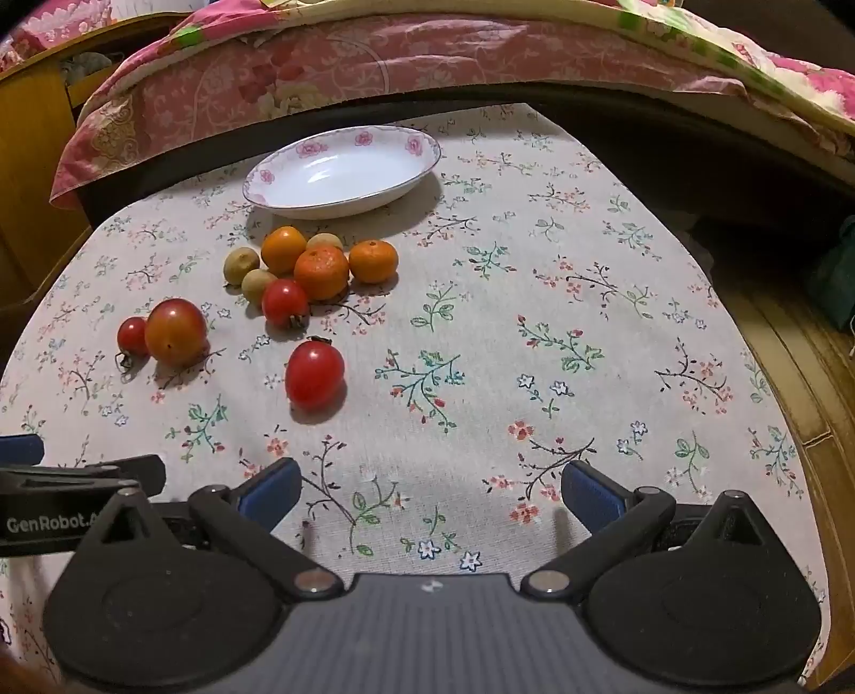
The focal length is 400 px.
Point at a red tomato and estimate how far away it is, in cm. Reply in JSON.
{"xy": [316, 364], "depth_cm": 19.0}
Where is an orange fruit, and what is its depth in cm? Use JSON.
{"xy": [372, 261], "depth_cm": 24.3}
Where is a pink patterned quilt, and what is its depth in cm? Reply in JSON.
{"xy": [170, 97], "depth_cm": 32.8}
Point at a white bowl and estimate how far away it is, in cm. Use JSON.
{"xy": [342, 172], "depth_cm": 35.9}
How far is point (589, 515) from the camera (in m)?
0.109
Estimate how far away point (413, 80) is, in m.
0.366
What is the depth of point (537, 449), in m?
0.185
